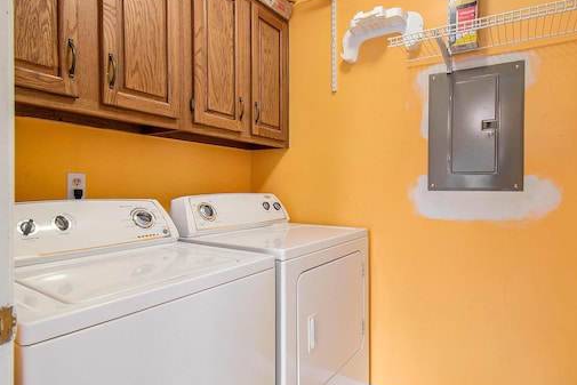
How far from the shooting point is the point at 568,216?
1346 mm

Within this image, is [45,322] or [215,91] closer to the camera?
[45,322]

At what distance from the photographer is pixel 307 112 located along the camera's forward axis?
206cm

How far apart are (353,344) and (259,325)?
0.79m

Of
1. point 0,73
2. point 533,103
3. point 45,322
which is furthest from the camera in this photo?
point 533,103

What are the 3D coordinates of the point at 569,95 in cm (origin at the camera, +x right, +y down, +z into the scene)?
(123, -42, 134)

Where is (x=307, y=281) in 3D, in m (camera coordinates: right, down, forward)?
(0.08, 0.36, 1.30)

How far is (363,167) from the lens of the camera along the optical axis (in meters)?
1.88

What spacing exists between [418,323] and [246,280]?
115 centimetres

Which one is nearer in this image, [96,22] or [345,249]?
[96,22]

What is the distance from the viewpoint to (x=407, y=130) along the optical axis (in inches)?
68.2

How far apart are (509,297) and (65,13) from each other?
2.11 metres

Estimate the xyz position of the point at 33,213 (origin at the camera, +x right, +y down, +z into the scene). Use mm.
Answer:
(-842, 70, 1137)

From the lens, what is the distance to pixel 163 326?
0.82 m

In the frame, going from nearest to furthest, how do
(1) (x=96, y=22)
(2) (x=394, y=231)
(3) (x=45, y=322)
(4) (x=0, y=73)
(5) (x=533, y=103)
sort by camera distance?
1. (4) (x=0, y=73)
2. (3) (x=45, y=322)
3. (1) (x=96, y=22)
4. (5) (x=533, y=103)
5. (2) (x=394, y=231)

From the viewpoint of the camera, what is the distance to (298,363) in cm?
124

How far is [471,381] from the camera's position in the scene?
1.56m

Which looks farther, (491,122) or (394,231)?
(394,231)

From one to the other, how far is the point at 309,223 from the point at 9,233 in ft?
5.52

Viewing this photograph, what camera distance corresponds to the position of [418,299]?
5.58ft

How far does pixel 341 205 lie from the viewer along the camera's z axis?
1959mm

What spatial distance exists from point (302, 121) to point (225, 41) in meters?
0.66

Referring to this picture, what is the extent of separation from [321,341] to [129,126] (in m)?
1.33
